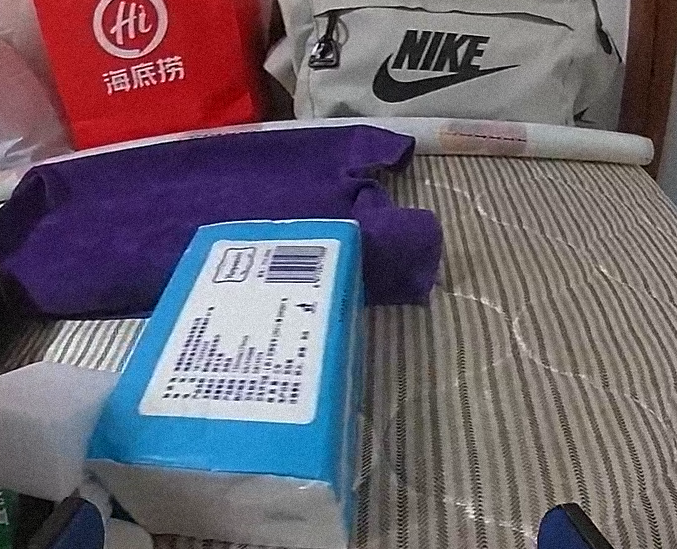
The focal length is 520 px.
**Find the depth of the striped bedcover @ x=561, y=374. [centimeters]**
25.3 centimeters.

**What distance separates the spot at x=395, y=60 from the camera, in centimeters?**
46.8 centimeters.

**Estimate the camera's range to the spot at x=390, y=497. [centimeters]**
20.0 centimeters.

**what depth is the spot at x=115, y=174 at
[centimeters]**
46.4 centimeters.

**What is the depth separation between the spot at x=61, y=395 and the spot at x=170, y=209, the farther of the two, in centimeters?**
24.8 centimeters.

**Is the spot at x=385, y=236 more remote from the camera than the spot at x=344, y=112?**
Nope.

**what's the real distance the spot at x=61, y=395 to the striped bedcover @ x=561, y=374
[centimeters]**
23.8 centimeters.

